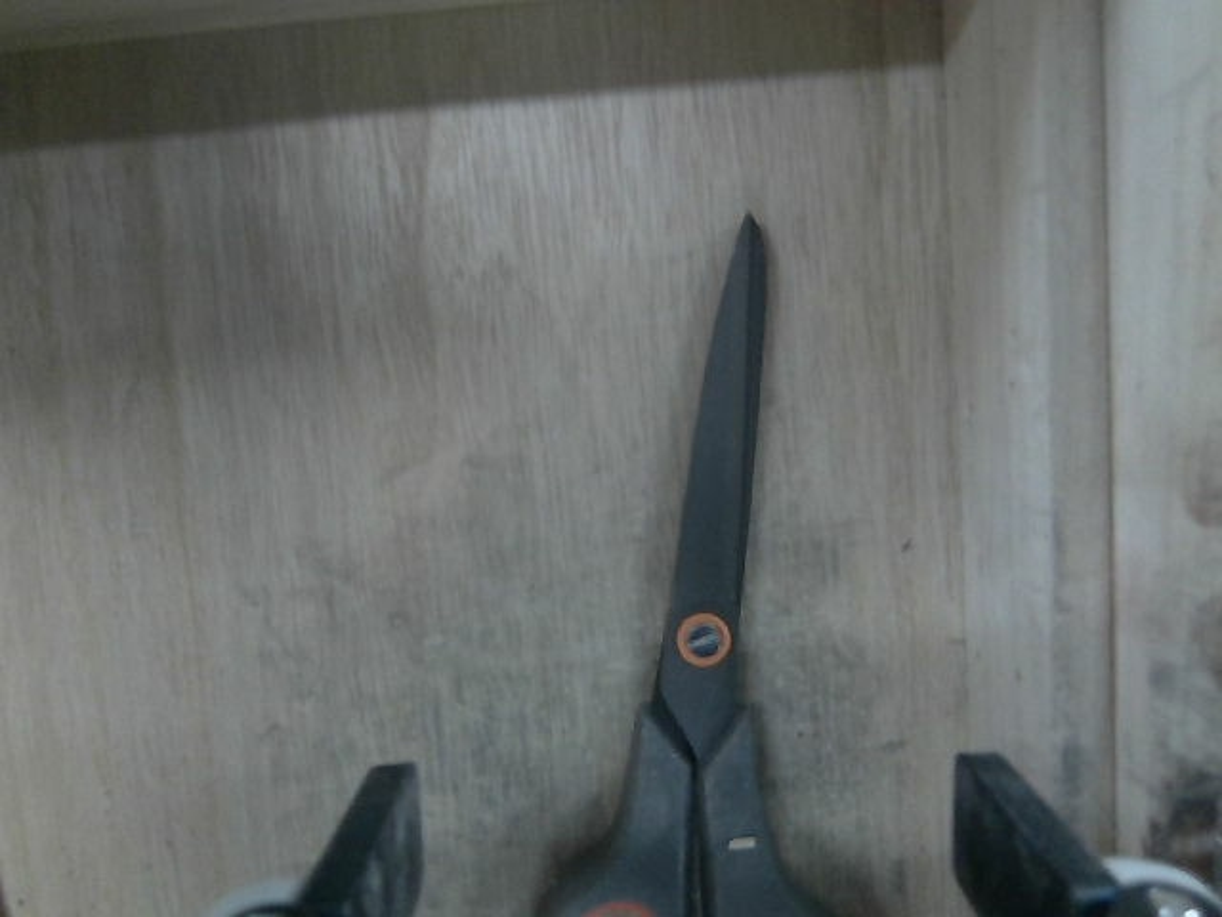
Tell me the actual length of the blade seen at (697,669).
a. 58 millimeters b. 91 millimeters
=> b
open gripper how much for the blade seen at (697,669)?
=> 12 millimeters
